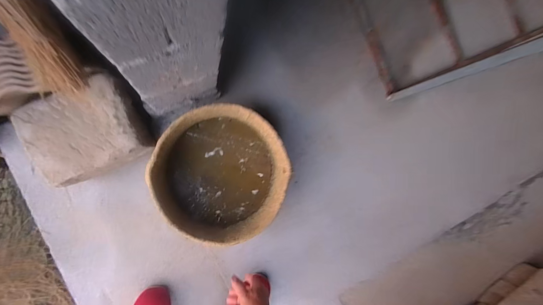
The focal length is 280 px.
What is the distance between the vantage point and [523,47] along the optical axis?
55.6 cm

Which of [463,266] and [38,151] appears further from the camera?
[463,266]

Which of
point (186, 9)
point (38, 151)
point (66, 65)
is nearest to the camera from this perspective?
point (186, 9)

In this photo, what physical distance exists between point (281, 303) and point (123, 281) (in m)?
0.48

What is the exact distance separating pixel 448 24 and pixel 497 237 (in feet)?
2.60

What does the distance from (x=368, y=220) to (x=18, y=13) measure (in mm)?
1038

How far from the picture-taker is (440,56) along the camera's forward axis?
1012 mm

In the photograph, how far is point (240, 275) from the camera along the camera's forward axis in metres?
0.88

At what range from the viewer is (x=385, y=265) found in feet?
3.30

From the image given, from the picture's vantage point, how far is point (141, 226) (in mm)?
858

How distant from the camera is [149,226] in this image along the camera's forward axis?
33.85 inches

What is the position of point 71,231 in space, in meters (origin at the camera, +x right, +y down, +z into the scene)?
(-0.586, 0.230, 0.825)

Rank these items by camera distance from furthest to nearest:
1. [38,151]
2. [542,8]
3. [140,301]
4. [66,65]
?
[542,8] → [140,301] → [38,151] → [66,65]

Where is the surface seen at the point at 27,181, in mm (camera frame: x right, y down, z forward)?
(-684, 80, 791)

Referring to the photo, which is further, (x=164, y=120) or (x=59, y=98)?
(x=164, y=120)

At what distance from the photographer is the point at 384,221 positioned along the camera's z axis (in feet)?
3.38

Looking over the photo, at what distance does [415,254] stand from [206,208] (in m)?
0.77

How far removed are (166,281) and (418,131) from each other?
98.9cm

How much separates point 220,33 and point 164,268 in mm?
721

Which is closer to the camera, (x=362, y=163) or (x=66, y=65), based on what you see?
(x=66, y=65)

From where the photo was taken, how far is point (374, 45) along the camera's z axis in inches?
38.92

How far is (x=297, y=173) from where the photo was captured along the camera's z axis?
934 millimetres

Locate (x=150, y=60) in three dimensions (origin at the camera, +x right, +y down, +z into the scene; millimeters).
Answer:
(-182, -139, 426)
